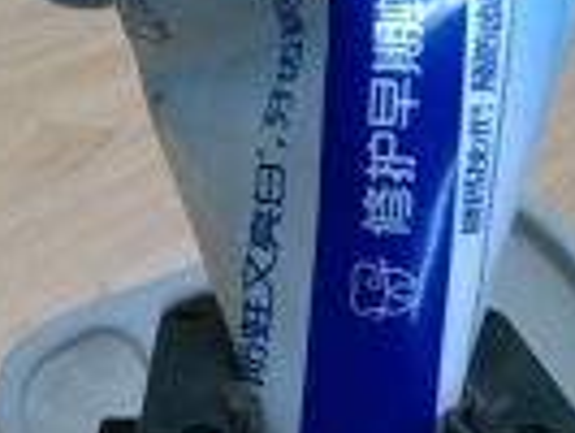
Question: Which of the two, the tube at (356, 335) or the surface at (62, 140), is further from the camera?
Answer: the surface at (62, 140)

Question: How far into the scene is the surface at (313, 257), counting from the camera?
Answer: 8.1 cm

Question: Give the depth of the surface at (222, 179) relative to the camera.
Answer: 8.4 cm

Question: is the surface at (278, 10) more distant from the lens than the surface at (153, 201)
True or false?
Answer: false

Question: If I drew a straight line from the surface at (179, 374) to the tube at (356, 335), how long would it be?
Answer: 1.8 cm

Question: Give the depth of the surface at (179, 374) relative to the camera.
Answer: 8.8 cm

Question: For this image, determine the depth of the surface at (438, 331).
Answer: 8.3 cm

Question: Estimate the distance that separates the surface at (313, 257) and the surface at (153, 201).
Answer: 28.9 cm

